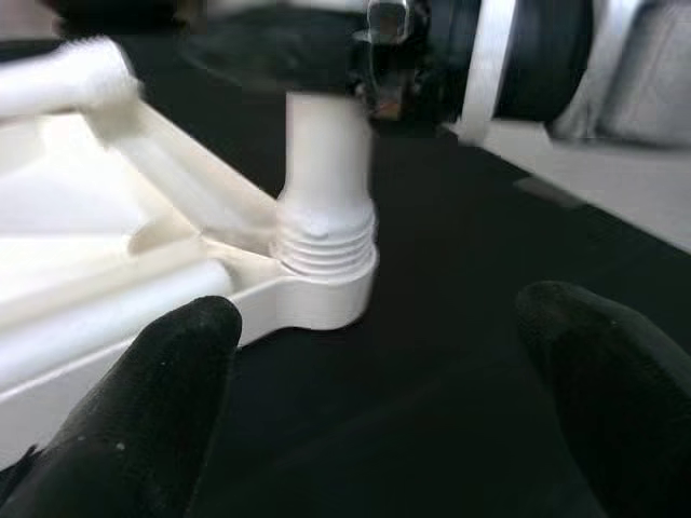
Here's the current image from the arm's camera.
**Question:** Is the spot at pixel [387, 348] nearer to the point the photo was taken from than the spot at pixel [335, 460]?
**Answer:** no

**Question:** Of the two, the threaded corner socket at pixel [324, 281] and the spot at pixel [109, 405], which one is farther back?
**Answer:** the threaded corner socket at pixel [324, 281]

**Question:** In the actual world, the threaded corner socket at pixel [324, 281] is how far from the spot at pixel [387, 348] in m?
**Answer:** ~0.05 metres

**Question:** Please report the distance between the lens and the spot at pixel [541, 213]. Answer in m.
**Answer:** ~0.35 metres

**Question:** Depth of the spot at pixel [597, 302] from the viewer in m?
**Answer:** ~0.08 metres

